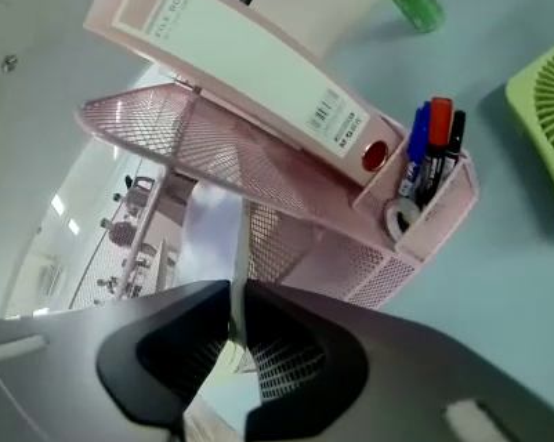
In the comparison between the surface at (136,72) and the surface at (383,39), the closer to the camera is the surface at (383,39).
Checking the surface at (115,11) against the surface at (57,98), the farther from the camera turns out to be the surface at (57,98).
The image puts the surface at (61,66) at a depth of 1379 millimeters.
